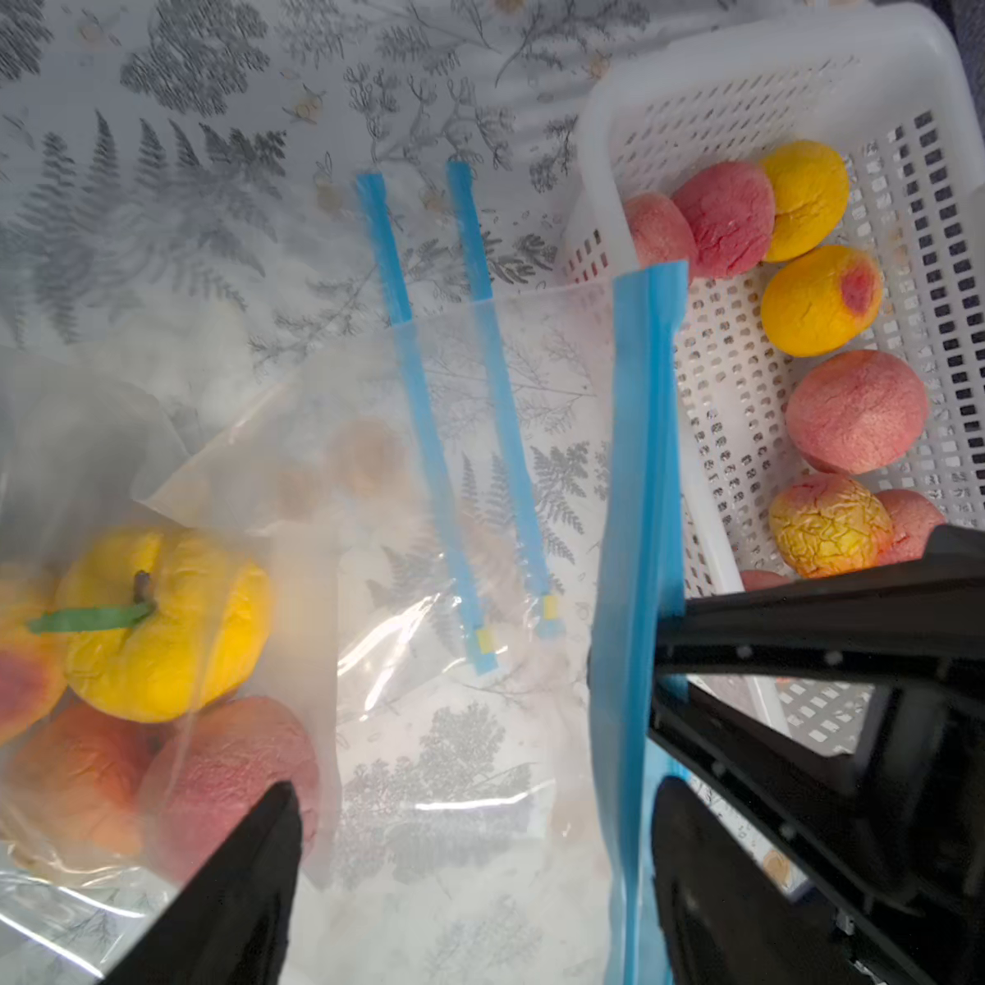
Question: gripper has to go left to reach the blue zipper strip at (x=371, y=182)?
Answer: Yes.

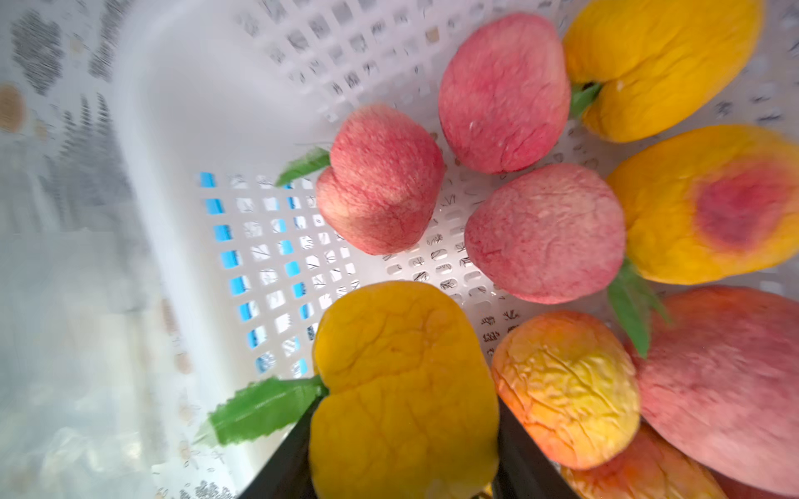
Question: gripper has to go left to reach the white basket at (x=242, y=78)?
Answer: Yes.

